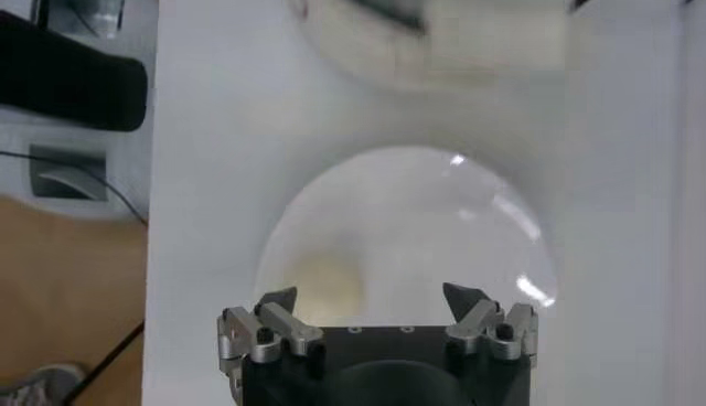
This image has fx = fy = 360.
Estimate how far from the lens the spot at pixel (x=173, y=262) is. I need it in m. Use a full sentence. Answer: Measured from the camera, the spot at pixel (x=173, y=262) is 0.371 metres away.
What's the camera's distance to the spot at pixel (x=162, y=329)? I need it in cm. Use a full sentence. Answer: The range from the camera to the spot at pixel (x=162, y=329) is 36.9 centimetres.
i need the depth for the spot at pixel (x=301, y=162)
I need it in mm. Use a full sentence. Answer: The spot at pixel (x=301, y=162) lies at roughly 383 millimetres from the camera.
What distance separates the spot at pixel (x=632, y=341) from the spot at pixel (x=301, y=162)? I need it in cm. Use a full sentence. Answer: The actual distance between the spot at pixel (x=632, y=341) and the spot at pixel (x=301, y=162) is close to 42.2 centimetres.
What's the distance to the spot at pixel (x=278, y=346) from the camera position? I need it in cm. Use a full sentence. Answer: The range from the camera to the spot at pixel (x=278, y=346) is 15.0 centimetres.
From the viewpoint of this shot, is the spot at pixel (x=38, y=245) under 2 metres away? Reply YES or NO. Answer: YES
